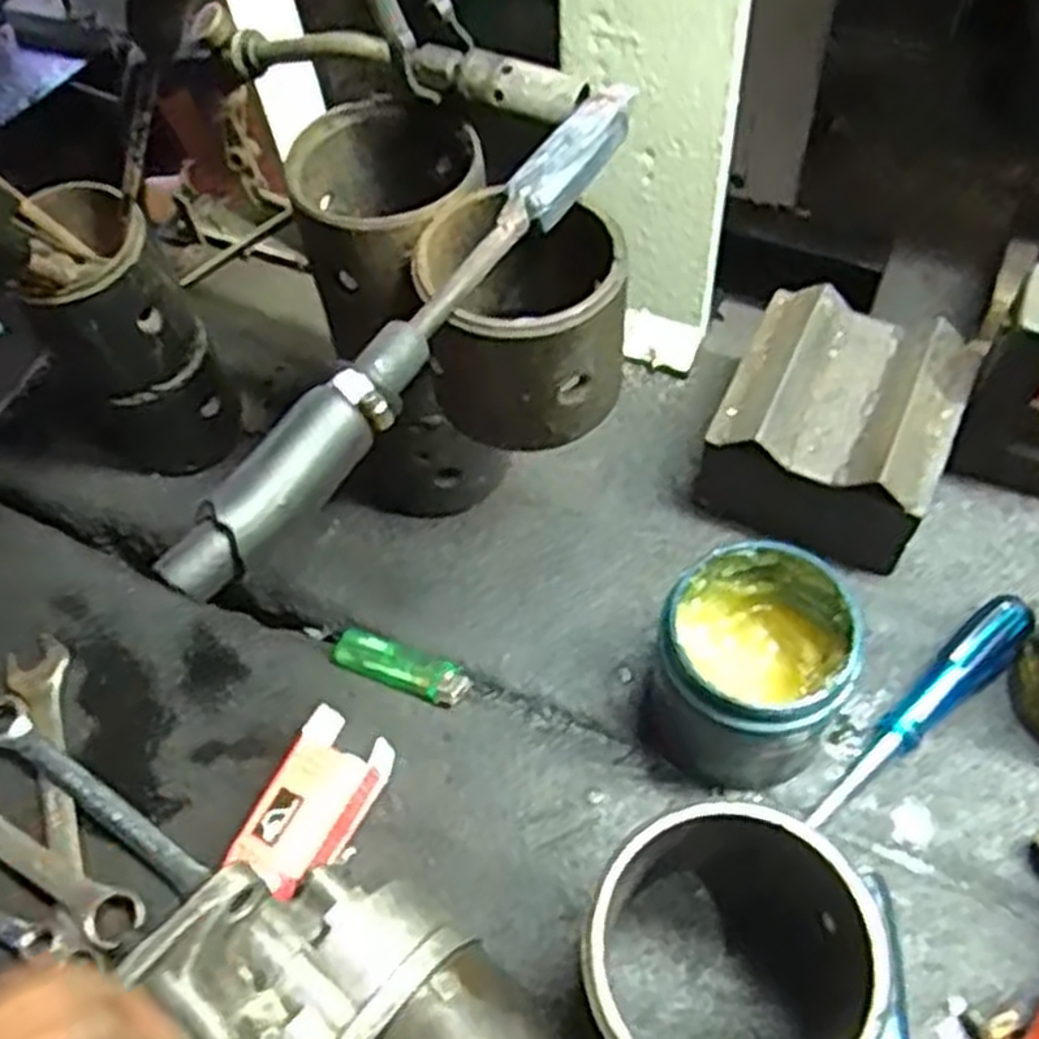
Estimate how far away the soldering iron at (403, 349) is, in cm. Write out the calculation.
Edges: (629, 106), (180, 592)
Actual size parallel to the image plane ~ 25.1 cm
Size in the image = sqrt((629 - 180)**2 + (592 - 106)**2) = 662 px
Focal length ~ 1000 px
Distance from the camera = focal length * actual size / size in the image = 1000 * 25.1 / 662 = 37.9 cm
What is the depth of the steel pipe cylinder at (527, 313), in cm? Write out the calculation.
Edges: (502, 186), (502, 450)
Actual size parallel to the image plane ~ 11.4 cm
Size in the image = 450 - 186 = 264 px
Distance from the camera = focal length * actual size / size in the image = 1000 * 11.4 / 264 = 43.2 cm
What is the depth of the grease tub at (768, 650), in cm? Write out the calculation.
Edges: (757, 539), (757, 790)
Actual size parallel to the image plane ~ 12.4 cm
Size in the image = 790 - 539 = 251 px
Distance from the camera = focal length * actual size / size in the image = 1000 * 12.4 / 251 = 49.4 cm
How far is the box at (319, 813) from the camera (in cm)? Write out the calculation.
Edges: (378, 738), (280, 900)
Actual size parallel to the image plane ~ 9.6 cm
Size in the image = sqrt((378 - 280)**2 + (900 - 738)**2) = 189 px
Distance from the camera = focal length * actual size / size in the image = 1000 * 9.6 / 189 = 50.8 cm
